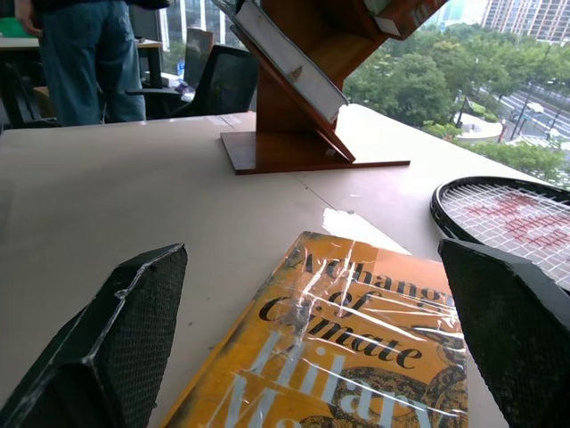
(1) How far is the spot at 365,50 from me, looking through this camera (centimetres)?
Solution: I'd estimate 49.3cm.
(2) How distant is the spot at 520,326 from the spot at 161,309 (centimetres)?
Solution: That's roughly 7.7cm.
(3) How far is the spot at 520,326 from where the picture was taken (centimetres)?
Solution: Looks like 6.7cm.
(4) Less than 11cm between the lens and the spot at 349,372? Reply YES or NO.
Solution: NO.
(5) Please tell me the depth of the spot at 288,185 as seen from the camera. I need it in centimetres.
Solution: Close to 50.0cm.
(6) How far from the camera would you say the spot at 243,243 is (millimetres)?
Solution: The spot at 243,243 sits about 377mm away.
